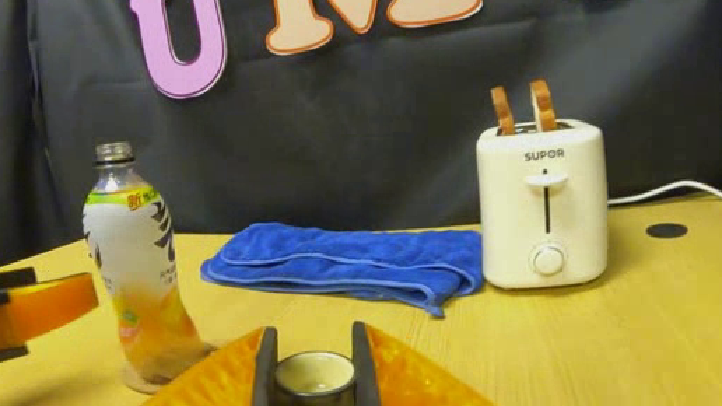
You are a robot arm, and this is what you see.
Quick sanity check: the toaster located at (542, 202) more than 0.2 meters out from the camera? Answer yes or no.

yes

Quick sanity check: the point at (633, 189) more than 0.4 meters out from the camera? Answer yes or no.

yes

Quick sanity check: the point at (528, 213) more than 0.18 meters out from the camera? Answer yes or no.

yes

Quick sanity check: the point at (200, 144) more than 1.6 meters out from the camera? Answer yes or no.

no

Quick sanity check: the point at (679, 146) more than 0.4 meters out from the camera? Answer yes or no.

yes

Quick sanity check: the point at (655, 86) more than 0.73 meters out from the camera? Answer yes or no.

no

